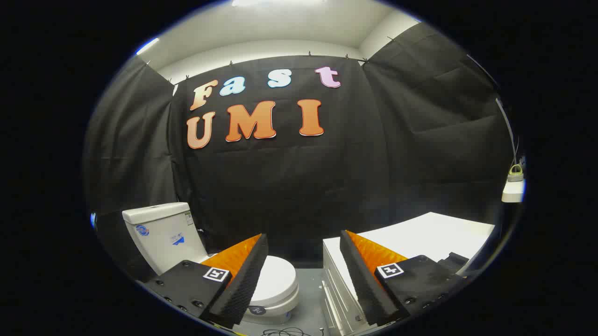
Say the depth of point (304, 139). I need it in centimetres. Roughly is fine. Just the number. 118
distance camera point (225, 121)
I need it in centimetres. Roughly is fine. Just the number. 118
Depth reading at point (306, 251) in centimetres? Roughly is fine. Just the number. 119
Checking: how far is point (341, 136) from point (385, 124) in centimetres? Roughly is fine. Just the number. 46
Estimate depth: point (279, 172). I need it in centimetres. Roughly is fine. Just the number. 117
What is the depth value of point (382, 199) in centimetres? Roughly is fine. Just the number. 116
